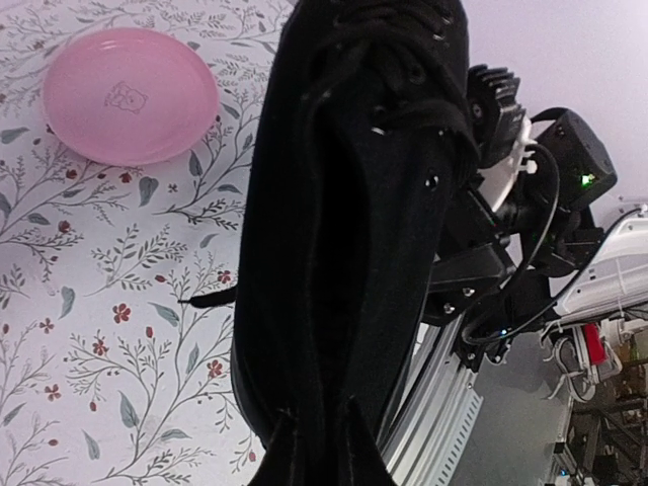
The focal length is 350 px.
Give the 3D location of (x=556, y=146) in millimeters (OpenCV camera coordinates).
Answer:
(162, -63, 194)

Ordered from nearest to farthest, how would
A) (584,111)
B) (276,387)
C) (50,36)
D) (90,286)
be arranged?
(276,387) → (90,286) → (50,36) → (584,111)

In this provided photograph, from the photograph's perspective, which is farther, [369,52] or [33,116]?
[33,116]

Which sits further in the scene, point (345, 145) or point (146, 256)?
point (146, 256)

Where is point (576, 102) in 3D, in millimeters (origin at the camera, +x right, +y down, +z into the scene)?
(424, -224, 434)

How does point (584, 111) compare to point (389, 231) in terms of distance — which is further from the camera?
point (584, 111)

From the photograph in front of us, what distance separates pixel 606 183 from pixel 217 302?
1.114 feet

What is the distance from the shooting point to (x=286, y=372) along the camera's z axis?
8.2 centimetres

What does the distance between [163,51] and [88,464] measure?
43.4 centimetres

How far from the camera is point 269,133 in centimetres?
8.4

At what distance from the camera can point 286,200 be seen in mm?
83

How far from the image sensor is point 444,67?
0.306ft

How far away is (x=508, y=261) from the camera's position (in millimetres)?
176

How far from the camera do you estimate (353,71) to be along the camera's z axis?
0.08m

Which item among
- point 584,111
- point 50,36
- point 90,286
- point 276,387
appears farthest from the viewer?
point 584,111

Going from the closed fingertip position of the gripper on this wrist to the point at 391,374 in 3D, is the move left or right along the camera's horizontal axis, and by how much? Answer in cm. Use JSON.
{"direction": "right", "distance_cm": 2.0}

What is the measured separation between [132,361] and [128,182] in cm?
16.7

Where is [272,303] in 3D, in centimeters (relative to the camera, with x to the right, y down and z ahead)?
(-1.2, 1.6, 8.4)

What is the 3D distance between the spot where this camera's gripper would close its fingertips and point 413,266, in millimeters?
51

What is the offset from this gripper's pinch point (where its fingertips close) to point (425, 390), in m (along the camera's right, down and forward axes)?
(0.139, 0.150, 0.320)

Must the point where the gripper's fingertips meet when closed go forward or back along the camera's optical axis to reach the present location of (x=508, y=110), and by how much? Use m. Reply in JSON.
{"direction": "forward", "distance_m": 0.047}

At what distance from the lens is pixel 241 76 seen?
424 mm

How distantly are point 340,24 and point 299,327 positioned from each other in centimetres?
8.1

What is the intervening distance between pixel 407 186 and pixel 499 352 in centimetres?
57.2

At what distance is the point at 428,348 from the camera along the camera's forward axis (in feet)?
1.45

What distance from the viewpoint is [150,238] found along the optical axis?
0.29 meters

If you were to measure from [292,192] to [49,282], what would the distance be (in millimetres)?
267
